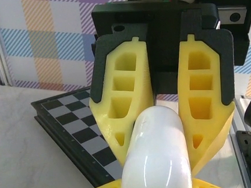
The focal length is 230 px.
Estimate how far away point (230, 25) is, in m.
0.13
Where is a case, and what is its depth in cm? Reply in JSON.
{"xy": [157, 170], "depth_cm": 6.3}
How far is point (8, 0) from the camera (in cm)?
66.9
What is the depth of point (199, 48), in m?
0.11
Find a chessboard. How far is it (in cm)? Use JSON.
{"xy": [73, 124], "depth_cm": 48.6}
